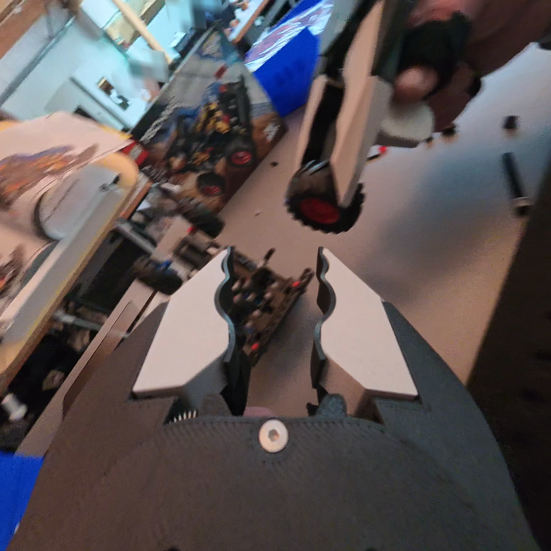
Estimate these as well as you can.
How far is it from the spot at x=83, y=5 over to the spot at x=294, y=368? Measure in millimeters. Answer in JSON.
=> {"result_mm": 8087}
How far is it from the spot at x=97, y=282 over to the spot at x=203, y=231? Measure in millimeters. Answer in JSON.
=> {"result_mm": 1395}
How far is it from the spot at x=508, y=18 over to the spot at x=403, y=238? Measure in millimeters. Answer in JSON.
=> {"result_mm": 141}
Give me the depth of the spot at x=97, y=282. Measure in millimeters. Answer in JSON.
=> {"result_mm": 1304}
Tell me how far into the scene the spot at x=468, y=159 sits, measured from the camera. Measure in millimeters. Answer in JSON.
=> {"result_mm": 212}
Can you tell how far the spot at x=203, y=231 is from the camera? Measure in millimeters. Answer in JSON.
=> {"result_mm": 261}
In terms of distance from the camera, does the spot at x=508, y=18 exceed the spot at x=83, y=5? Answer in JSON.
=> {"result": false}
